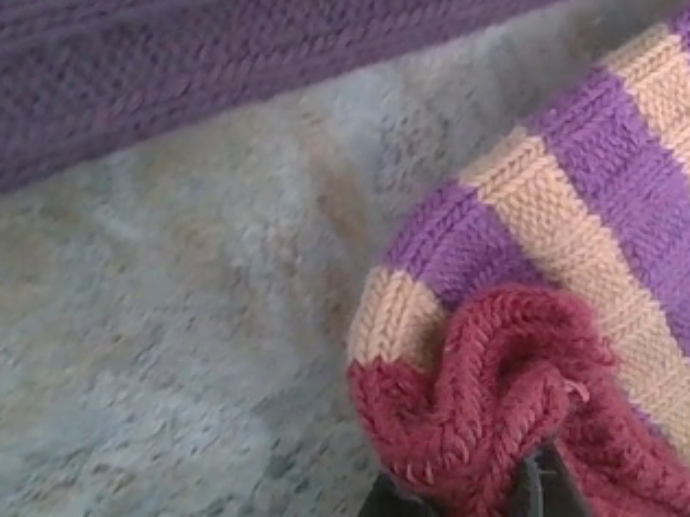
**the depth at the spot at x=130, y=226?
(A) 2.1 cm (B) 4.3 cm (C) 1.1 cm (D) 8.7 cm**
D

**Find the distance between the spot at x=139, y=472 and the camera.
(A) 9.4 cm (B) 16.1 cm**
A

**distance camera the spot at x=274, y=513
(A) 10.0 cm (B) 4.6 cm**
A

